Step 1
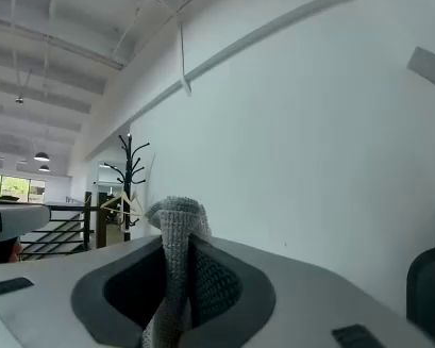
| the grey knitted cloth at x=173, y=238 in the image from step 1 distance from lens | 0.10 m |
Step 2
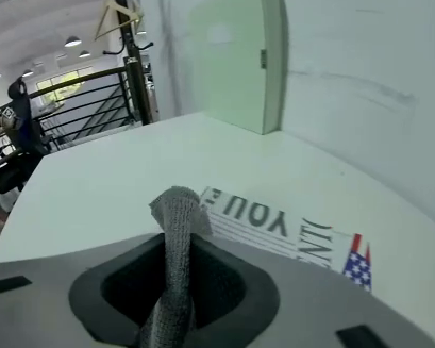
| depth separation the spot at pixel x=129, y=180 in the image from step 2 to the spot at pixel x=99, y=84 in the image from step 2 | 1.67 m |
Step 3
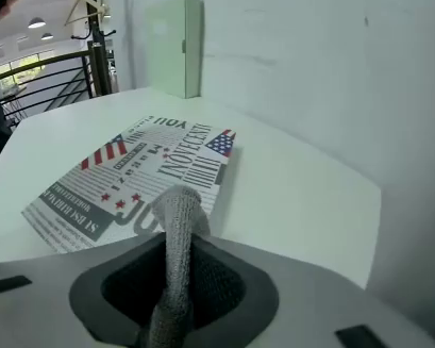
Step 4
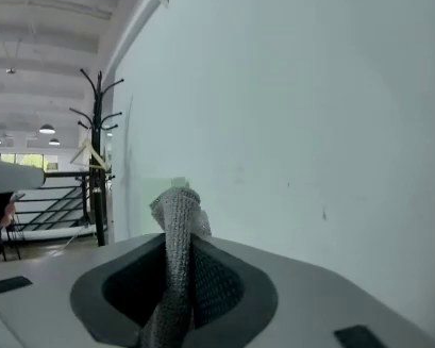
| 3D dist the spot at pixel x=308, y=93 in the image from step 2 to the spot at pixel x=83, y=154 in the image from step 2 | 0.52 m |
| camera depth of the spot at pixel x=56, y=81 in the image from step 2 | 2.59 m |
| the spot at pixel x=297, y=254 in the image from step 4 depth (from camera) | 0.35 m |
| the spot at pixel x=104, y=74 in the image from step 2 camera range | 1.54 m |
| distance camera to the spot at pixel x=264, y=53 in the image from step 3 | 0.32 m |
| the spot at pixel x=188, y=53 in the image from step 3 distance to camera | 0.40 m |
